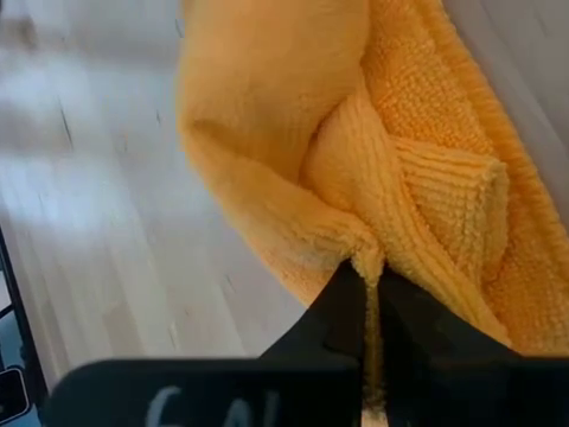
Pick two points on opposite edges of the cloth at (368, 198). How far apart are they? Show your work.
Actual size ≈ 7.3 cm
Opposite edges: (262, 259), (508, 120)
Apparent size = √((508 − 262)² + (259 − 120)²) = 283 px
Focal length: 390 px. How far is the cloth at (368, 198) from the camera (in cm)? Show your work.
Distance = focal length × actual size ÷ apparent size = 390 × 7.3 ÷ 283 = 10.1 cm
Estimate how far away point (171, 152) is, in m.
0.177
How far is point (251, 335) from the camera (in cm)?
16.1
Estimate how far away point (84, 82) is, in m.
0.223
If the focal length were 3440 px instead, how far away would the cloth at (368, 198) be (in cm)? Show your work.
Distance = focal length × actual size ÷ apparent size = 3440 × 7.3 ÷ 283 = 88.7 cm
